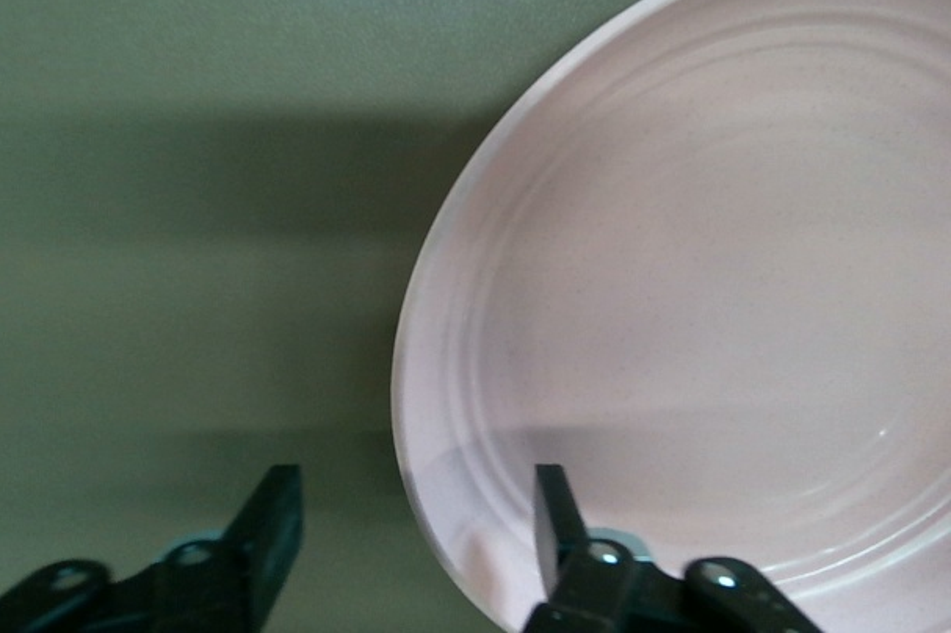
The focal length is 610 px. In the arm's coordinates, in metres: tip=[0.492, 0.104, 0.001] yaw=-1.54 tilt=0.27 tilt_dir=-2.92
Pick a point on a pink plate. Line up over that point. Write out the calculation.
Pink plate: at (680, 289)
Where the gripper would land: (416, 493)
Offset right in the image: about 0.069 m
Offset up in the image: about 0.055 m
Image right, in the arm's axes = (cos(yaw), sin(yaw)) = (cos(-1.54), sin(-1.54)) = (0.031, -1.000)
Image up, in the arm's axes = (-sin(yaw), cos(yaw)) = (1.000, 0.031)
Move = offset right * image right + offset up * image up = 0.069 * (0.031, -1.000) + 0.055 * (1.000, 0.031) = (0.057, -0.067) m
New position = tip + move = (0.492, 0.104) + (0.057, -0.067) = (0.549, 0.037) m
Distance to move = sqrt(0.057^2 + (-0.067)^2) = 0.088 m
Lined up before moving (within 0.02 m)? 0.088 >= 0.02, so no
